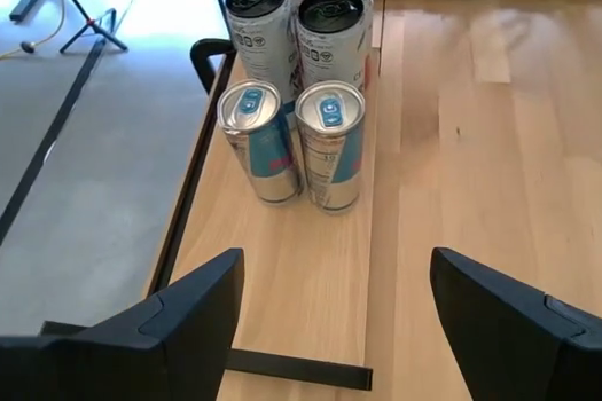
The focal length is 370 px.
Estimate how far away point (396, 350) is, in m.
0.354
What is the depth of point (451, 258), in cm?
9.6
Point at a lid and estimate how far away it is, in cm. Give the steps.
Pixel: (330, 10)
Edges: (298, 11), (362, 11)
Size in the image = 362 - 298 = 64 px
Physical size ≈ 5.3 cm
Distance = focal length * physical size / size in the image = 370 * 5.3 / 64 = 30.6 cm
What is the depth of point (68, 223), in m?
1.495
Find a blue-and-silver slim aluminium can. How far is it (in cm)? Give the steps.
Pixel: (251, 119)
Edges: (234, 149), (289, 135)
Size in the image = sqrt((289 - 234)^2 + (149 - 135)^2) = 57 px
Physical size ≈ 4.8 cm
Distance = focal length * physical size / size in the image = 370 * 4.8 / 57 = 31.2 cm
